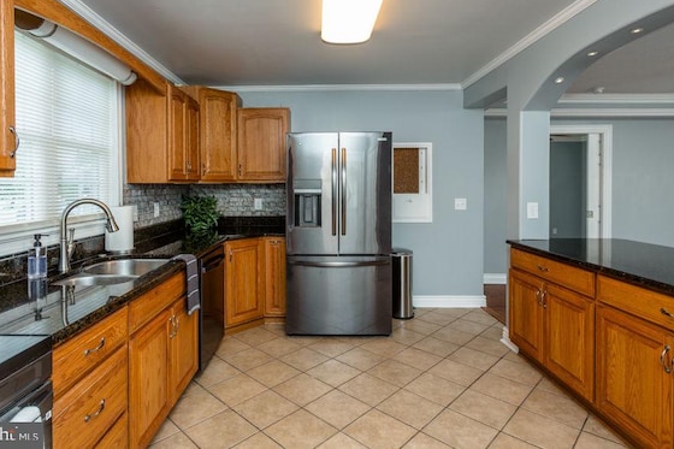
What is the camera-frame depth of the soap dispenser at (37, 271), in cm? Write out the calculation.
Opposite edges: (37, 233), (37, 299)
Physical size parallel to the image plane ~ 31.3 cm
Size in the image = 299 - 233 = 66 px
Focal length ~ 370 px
Distance from the camera = focal length * physical size / size in the image = 370 * 31.3 / 66 = 175.5 cm
